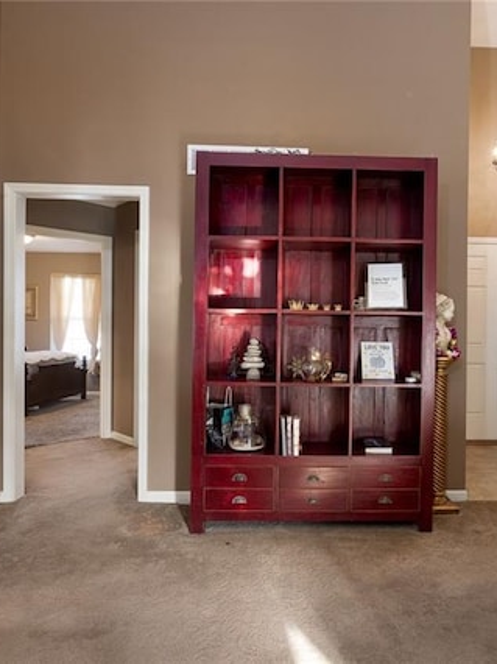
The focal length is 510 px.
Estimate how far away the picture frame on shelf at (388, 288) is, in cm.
328.1
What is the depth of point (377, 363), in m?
3.330
